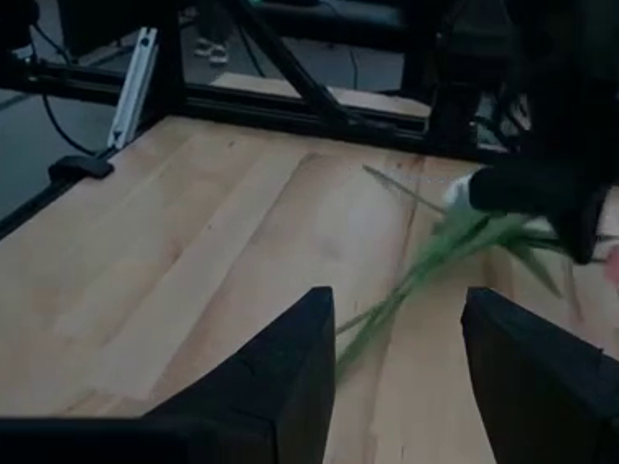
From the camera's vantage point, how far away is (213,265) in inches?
17.51

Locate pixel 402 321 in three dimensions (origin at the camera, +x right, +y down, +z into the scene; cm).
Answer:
(7.0, 6.7, 39.8)

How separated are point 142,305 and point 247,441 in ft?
1.224

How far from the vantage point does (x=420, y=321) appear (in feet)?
1.306

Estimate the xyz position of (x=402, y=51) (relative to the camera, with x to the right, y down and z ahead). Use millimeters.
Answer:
(170, -327, 950)

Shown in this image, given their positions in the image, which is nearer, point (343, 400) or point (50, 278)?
point (343, 400)

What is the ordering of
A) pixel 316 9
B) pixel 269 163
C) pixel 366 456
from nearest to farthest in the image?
pixel 366 456 < pixel 269 163 < pixel 316 9

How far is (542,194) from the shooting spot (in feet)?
0.996

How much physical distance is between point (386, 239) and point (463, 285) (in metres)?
0.084

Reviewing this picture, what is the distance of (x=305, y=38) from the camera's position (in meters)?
0.977

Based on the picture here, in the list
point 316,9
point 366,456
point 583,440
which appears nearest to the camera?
point 583,440

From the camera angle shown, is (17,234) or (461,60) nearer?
(17,234)

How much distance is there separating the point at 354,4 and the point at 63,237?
746 mm

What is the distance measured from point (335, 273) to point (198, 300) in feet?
0.360

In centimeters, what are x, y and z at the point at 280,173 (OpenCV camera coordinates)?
(-2.9, -6.3, 57.9)

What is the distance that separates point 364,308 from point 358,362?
0.180 ft

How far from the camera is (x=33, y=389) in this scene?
0.342 m

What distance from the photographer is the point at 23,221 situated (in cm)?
49.0

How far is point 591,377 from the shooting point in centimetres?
6.6

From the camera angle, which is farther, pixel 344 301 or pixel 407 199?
pixel 407 199

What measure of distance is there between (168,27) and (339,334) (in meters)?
0.442

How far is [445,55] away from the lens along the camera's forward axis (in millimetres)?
554

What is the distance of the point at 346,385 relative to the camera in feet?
1.141
